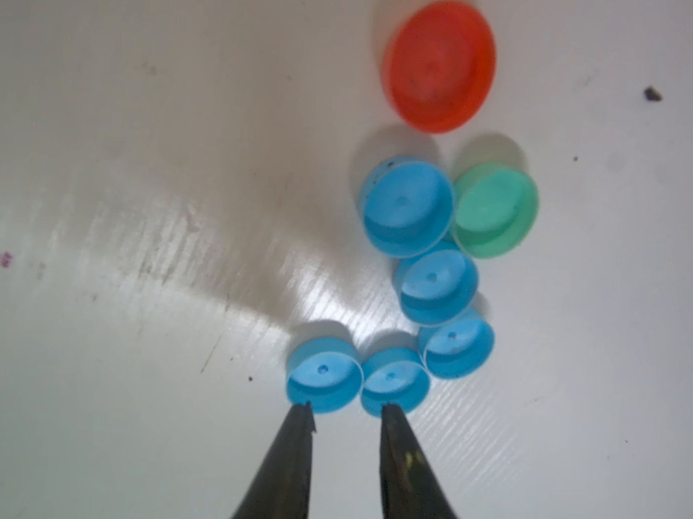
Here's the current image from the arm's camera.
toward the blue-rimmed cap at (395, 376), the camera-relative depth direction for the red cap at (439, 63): farther
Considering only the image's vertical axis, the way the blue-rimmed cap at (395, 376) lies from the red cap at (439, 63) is down.
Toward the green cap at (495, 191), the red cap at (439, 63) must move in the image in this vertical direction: down.
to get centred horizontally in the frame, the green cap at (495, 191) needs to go left.
